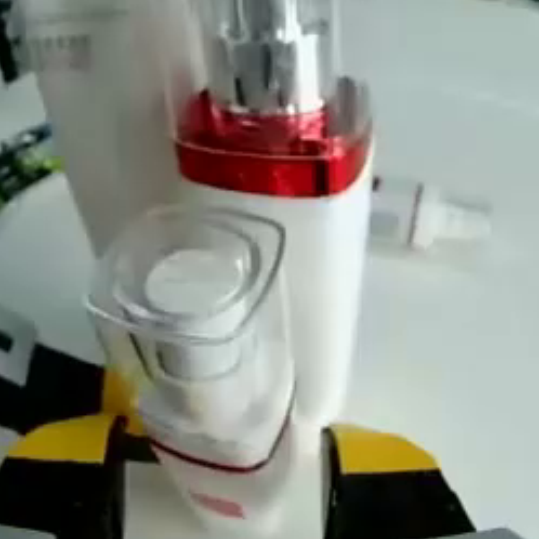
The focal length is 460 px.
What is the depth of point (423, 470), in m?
0.07
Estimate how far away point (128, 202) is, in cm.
12.5
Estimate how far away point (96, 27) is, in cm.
9.8
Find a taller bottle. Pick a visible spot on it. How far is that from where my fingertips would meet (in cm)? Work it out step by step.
Where the fingertips would meet: pixel (265, 399), depth ≈ 12.8 cm
Taller bottle: pixel (269, 120), depth ≈ 8.4 cm
Forward = object depth - fingertip depth = 8.4 - 12.8 = -4.4 cm
Right of the fingertips ≈ -0.3 cm
Down from the fingertips ≈ -7.2 cm
Straight-line distance = √(forward² + right² + down²) = √((-4.4)² + (-0.3)² + (-7.2)²) = 8.4 cm
